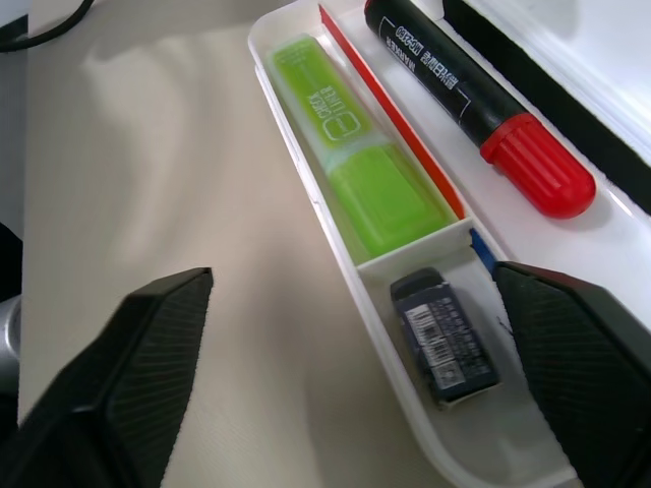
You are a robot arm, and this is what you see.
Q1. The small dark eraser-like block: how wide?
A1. around 1.7 centimeters

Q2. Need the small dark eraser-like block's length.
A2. around 3.7 centimeters

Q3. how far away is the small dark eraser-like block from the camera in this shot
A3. around 10.5 centimeters

